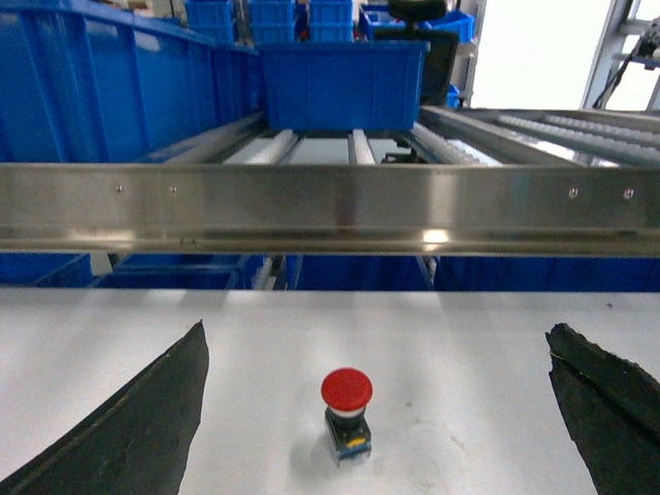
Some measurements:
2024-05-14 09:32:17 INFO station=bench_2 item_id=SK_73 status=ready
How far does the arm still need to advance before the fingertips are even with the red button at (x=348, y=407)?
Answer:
about 125 millimetres
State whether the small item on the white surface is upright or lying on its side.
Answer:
It is standing upright.
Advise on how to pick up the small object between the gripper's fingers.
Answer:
Center the fingers on either side of its body and close them gently so that it doesn't tip over.
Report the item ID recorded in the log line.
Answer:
SK_73
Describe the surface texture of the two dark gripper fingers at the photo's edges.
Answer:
They have a ridged texture of fine parallel lines.
